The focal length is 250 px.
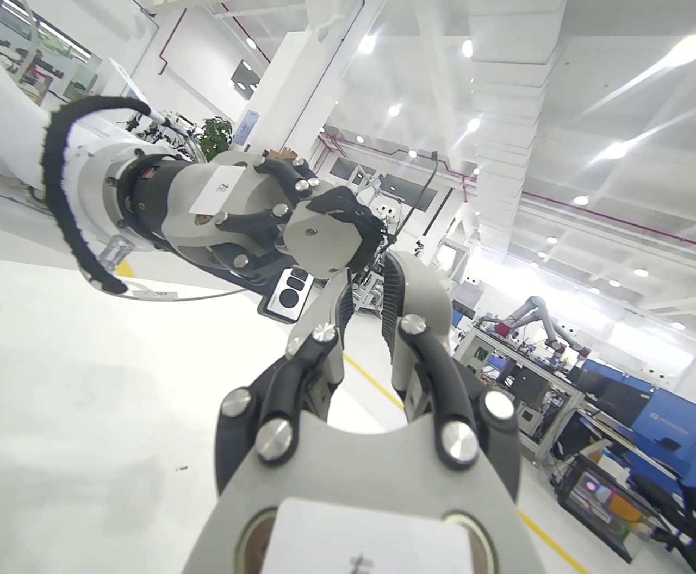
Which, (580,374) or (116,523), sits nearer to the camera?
(116,523)

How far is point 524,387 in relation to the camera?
9.597 ft

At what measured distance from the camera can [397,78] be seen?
19.371ft

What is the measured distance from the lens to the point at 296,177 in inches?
5.49

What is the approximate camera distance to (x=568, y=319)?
635.8 centimetres

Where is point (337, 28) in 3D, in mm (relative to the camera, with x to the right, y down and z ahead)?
(-660, -5103, 5151)

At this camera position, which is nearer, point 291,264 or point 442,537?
point 442,537

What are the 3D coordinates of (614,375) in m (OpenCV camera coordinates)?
(2.801, 1.227, 2.769)

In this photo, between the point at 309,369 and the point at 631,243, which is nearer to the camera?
the point at 309,369

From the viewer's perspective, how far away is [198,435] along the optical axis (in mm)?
331

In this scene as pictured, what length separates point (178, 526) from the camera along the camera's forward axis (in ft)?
0.784

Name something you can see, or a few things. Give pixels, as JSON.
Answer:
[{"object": "zip tie", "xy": [421, 191]}]

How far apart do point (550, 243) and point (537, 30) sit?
5067 mm

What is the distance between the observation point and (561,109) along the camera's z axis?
4.665 m

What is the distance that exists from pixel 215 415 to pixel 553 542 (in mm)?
2453

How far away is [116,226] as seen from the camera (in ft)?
0.504

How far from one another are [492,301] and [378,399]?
6.015 m

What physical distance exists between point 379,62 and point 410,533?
301.52 inches
